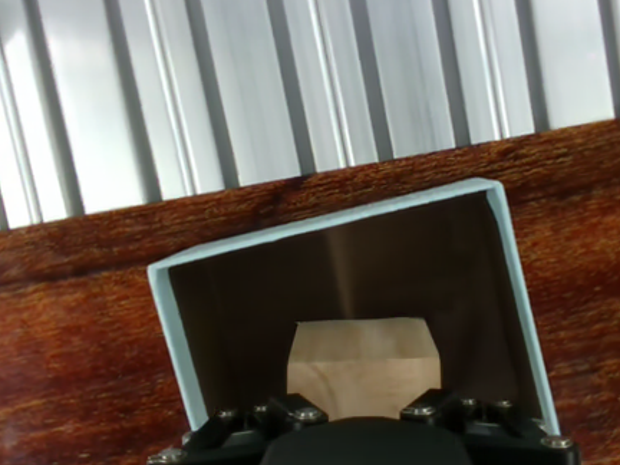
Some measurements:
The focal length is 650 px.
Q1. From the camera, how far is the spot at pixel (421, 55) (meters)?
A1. 0.322 m.

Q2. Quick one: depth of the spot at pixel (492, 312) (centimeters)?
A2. 32.5 cm.

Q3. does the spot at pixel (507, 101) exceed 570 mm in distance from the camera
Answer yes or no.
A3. No.

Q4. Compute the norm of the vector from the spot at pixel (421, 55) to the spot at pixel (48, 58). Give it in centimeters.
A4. 18.8 cm.

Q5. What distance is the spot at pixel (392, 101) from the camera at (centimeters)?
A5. 32.6 cm.

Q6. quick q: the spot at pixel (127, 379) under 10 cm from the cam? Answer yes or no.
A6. No.

